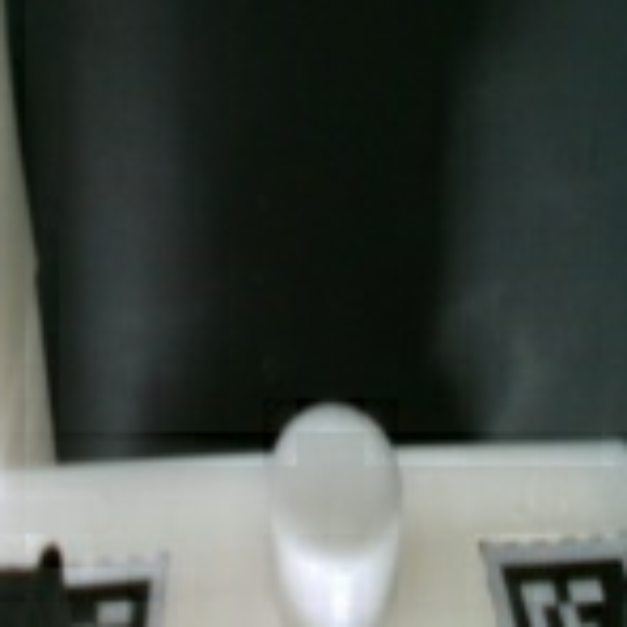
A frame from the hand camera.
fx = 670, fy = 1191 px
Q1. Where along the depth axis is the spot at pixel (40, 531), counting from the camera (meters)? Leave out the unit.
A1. 0.110

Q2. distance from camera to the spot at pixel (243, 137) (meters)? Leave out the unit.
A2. 0.152

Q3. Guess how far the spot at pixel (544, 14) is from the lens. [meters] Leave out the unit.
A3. 0.147

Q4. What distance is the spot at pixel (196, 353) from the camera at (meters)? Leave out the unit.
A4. 0.170

